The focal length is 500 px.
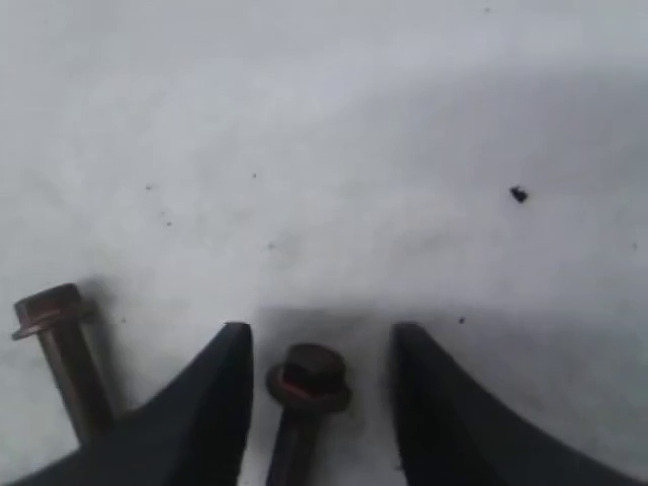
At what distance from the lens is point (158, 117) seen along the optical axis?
0.447 feet

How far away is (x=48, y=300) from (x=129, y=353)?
0.083 ft

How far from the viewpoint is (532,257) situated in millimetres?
117

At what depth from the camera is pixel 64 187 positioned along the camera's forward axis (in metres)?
0.142

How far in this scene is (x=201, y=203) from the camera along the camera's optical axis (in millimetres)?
134

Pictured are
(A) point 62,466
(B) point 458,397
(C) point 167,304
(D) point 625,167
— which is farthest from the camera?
(C) point 167,304

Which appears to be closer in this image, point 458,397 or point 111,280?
point 458,397

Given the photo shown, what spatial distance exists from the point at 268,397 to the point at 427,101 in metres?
0.086

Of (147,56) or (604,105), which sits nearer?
(604,105)

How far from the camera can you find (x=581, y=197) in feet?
0.378

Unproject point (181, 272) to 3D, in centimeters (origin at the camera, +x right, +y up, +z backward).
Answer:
(-3.9, -1.4, -13.5)

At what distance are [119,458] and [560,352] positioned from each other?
3.78 inches

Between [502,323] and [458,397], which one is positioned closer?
[458,397]

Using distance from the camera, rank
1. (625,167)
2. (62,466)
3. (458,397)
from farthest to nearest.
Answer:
(625,167) → (458,397) → (62,466)

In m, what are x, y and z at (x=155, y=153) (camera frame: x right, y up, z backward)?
(-0.046, 0.018, -0.136)

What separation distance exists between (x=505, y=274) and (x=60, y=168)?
12.4 cm

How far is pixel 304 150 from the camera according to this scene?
5.05 inches

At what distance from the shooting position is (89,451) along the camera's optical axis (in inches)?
2.62

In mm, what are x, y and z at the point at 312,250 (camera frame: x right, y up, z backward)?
(-3, -8, -128)

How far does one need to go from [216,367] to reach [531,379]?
7.4 cm

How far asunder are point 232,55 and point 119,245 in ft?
0.199

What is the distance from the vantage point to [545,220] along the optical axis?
0.383 feet

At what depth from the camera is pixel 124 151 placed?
0.138 m
